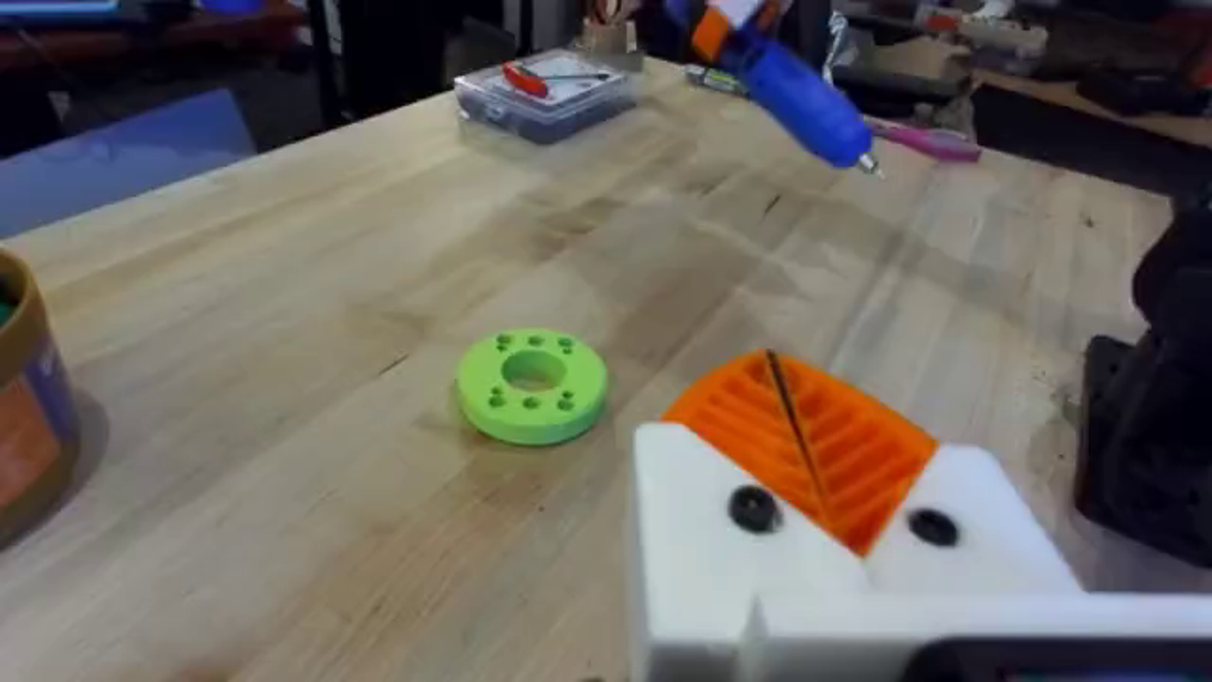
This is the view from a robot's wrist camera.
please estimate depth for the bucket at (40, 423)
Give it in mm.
Around 303 millimeters.
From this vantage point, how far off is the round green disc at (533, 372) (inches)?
About 17 inches.
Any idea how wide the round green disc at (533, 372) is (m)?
0.09 meters wide.
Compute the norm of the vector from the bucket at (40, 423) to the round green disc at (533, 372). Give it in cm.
Around 24 centimeters, point to point.
